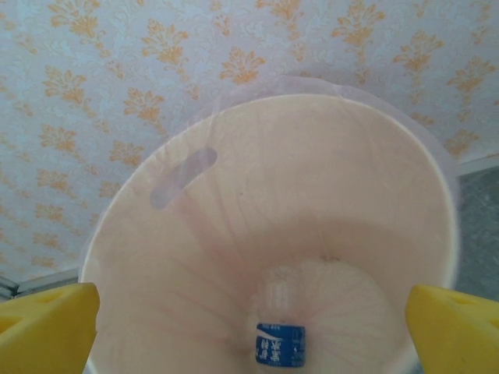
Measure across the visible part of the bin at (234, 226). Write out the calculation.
Real span ≈ 25.7 cm
Edge pixels: (97, 225), (457, 225)
Span in the image = 457 - 97 = 360 px
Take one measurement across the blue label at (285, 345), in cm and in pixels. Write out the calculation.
Real span ≈ 6.8 cm
Edge pixels: (255, 344), (304, 347)
Span in the image = √((304 - 255)² + (347 - 344)²) = 49 px
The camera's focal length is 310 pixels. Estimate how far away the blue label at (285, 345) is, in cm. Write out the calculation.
Depth = focal length · real span / span in the image = 310 · 6.8 / 49 = 43.0 cm
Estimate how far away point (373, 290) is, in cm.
42.1
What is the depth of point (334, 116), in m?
0.27
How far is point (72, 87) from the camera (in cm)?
38.1
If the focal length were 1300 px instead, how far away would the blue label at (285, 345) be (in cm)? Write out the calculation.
Depth = focal length · real span / span in the image = 1300 · 6.8 / 49 = 180.4 cm
